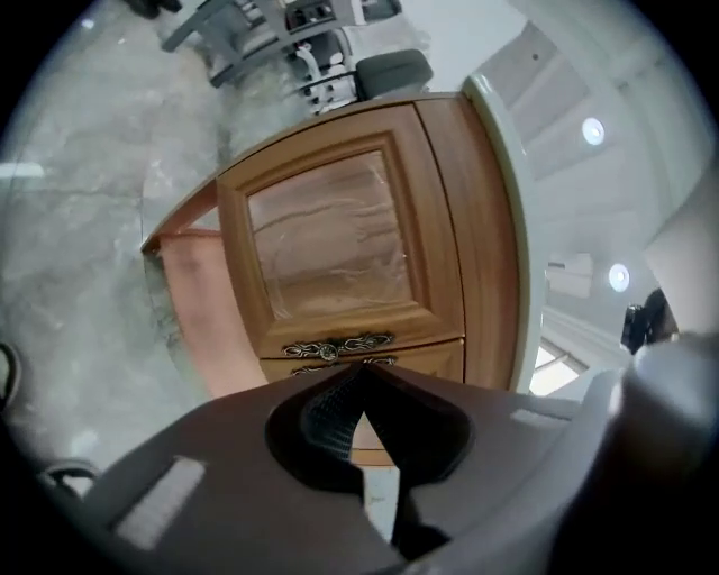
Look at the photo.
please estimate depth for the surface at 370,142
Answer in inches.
around 6.5 inches
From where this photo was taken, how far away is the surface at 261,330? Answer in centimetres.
around 24.3 centimetres
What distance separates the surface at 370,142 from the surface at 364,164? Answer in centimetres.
around 3.0 centimetres
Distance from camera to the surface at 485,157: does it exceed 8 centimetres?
yep
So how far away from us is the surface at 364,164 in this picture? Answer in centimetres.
around 17.3 centimetres
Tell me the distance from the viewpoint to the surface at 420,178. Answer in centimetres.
around 16.3 centimetres
